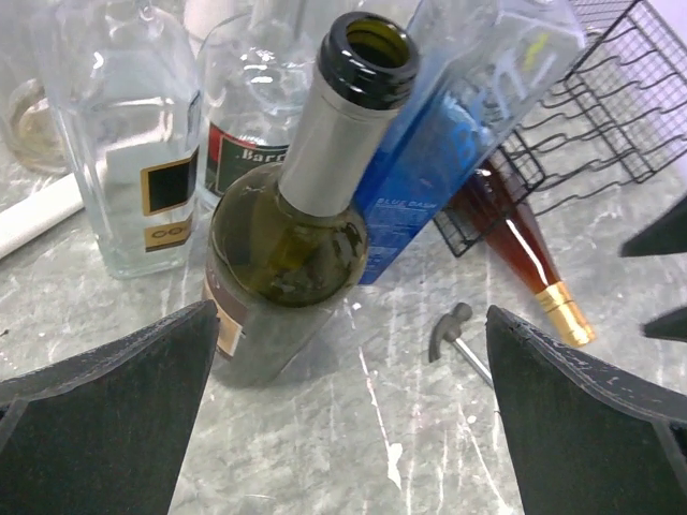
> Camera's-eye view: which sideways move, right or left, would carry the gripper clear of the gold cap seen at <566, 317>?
Left
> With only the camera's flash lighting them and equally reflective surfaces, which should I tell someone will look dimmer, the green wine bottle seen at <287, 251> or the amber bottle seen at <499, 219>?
The amber bottle
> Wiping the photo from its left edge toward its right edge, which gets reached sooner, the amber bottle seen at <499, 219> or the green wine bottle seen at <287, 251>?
The green wine bottle
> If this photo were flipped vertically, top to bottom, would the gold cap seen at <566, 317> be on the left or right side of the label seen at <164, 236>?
Right
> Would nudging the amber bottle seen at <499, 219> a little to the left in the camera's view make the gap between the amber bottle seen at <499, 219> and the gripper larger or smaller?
Smaller
